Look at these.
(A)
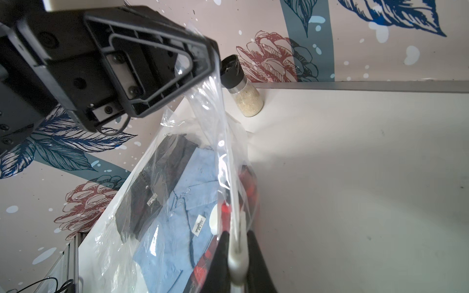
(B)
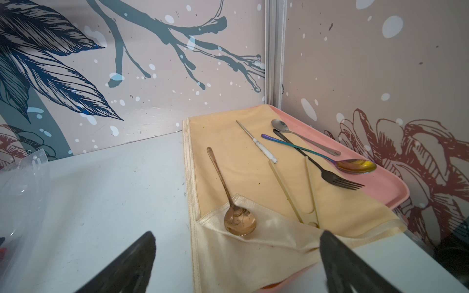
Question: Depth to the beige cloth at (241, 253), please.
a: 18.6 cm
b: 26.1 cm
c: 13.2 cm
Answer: a

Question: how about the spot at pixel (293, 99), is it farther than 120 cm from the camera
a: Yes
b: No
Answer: b

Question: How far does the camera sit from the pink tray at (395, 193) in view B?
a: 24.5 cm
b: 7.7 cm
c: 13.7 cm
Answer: a

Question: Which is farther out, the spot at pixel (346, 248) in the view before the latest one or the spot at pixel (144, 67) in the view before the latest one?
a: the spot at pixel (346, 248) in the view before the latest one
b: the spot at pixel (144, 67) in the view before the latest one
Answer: a

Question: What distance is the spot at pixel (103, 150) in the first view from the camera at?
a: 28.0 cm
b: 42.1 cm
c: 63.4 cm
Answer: c

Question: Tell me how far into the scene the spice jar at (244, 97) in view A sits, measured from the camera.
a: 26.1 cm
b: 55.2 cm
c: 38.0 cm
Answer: c

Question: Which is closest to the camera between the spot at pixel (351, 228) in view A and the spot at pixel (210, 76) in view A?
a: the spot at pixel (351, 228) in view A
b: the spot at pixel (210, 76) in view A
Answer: b

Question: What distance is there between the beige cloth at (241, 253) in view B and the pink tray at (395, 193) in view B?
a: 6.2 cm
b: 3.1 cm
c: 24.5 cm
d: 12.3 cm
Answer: c

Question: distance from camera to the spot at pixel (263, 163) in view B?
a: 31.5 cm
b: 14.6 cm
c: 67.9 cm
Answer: a

